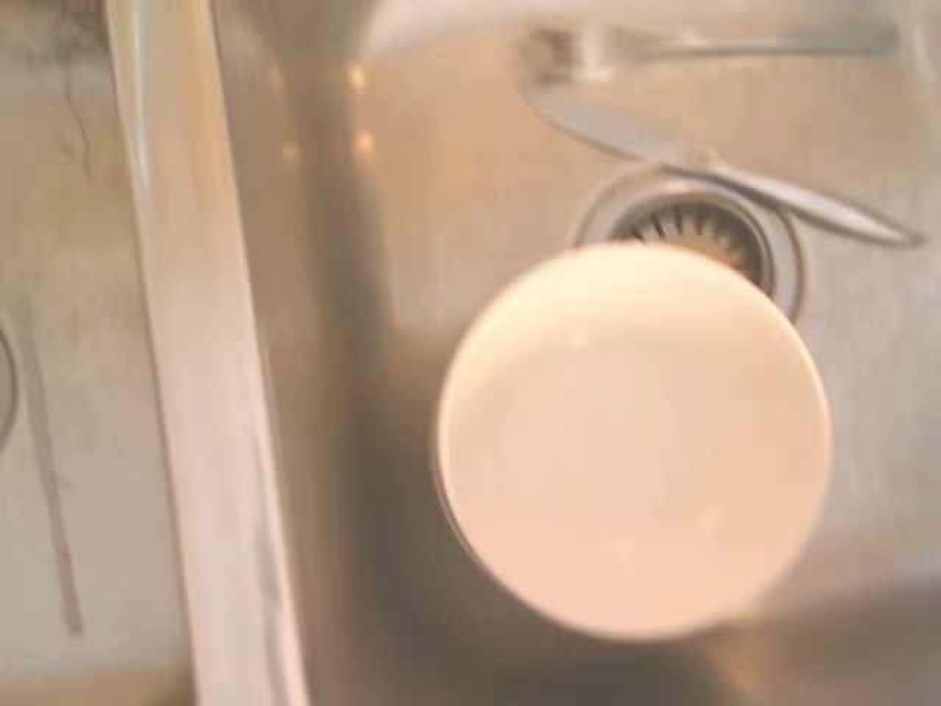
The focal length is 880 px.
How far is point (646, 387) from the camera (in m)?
0.36
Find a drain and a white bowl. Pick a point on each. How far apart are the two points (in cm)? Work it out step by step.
Drain: pixel (652, 206), depth ≈ 43.8 cm
White bowl: pixel (632, 433), depth ≈ 35.7 cm
Offset in the image plane ≈ 10.8 cm
Depth offset = 43.8 − 35.7 = 8.1 cm
Straight-line distance = √(offset in the image plane² + depth offset²) = √(10.8² + 8.1²) = 13.5 cm
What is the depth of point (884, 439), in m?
0.45
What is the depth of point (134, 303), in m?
0.42
